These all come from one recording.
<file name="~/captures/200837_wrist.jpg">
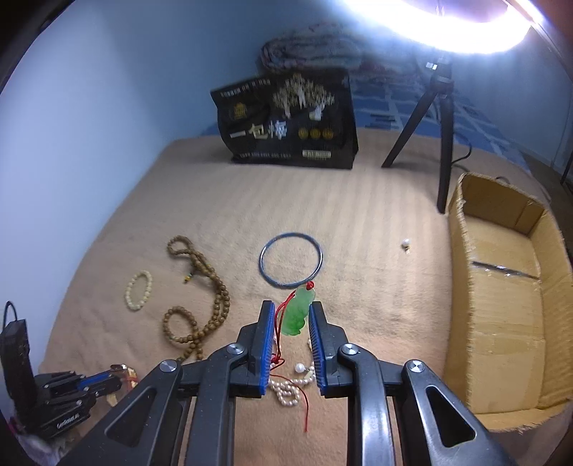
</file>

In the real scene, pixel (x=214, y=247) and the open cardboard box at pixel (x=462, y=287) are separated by 11.2 inches, point to point.
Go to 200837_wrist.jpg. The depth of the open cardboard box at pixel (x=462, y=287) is 5.6 inches.
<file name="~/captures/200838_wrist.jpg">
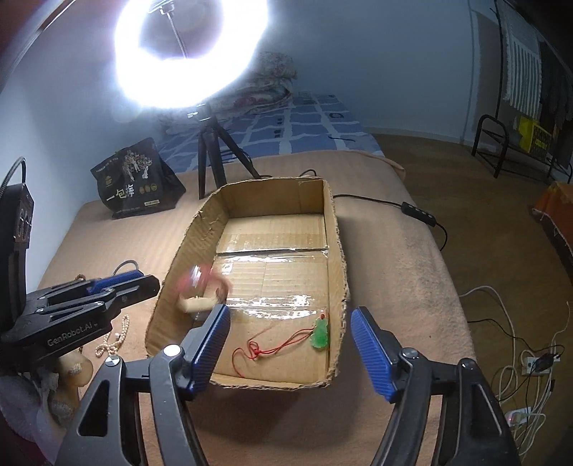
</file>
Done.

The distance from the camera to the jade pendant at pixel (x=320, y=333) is 8.0 inches.
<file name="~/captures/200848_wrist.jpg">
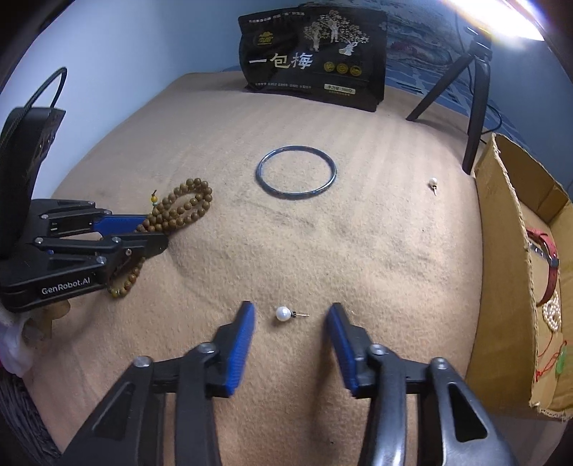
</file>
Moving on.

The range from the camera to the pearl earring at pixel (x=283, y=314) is 4.8 inches.
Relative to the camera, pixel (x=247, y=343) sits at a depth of 3.8 inches.
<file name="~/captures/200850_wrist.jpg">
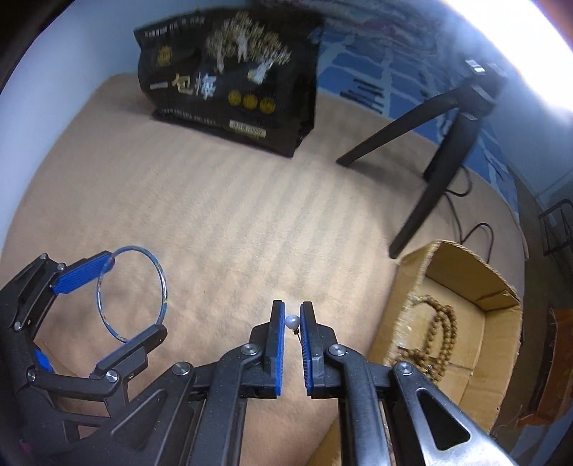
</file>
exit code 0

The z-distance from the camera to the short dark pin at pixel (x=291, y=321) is 4.4 inches.
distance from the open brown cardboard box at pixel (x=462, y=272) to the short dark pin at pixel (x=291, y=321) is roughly 6.9 inches
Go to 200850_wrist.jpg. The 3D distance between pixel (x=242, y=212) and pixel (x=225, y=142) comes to 3.9 inches.
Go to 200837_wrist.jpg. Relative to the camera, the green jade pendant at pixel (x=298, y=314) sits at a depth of 5.0 inches.
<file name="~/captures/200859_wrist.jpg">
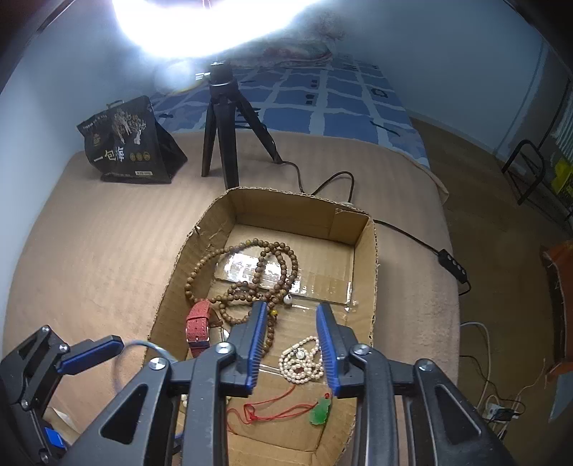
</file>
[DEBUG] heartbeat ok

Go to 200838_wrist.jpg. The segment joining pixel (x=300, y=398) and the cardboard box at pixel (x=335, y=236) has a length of 6.7 inches.
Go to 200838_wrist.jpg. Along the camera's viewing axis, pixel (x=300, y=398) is 6.9 inches out.
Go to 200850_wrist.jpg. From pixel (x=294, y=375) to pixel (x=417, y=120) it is 9.5 inches.
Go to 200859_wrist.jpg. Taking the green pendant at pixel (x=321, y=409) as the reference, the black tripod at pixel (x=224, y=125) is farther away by 1.9 inches.
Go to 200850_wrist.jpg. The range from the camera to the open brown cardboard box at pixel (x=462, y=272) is 6.5 inches.
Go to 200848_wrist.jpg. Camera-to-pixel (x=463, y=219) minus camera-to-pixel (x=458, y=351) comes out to 2.0 inches.
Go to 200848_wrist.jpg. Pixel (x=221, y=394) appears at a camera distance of 2.4 inches.
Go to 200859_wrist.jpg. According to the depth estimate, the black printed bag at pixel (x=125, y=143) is 11.0 inches from the camera.
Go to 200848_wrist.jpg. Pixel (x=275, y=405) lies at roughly 3.9 inches from the camera.
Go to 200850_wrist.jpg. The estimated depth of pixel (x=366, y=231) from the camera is 8.4 inches.
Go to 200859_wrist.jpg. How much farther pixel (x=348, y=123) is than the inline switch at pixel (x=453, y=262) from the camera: 7.3 inches.
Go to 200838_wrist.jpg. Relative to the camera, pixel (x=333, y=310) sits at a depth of 8.0 inches.
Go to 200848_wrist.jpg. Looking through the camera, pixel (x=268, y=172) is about 7.5 inches away.
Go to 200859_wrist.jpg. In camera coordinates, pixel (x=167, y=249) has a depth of 10.6 inches.
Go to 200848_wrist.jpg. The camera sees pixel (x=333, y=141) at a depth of 8.4 inches.
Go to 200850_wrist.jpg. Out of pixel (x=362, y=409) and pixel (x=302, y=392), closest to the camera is pixel (x=362, y=409).
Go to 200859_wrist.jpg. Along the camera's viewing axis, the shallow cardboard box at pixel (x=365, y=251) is 8.5 inches out.
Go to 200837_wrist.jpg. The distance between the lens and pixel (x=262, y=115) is 12.6 inches.
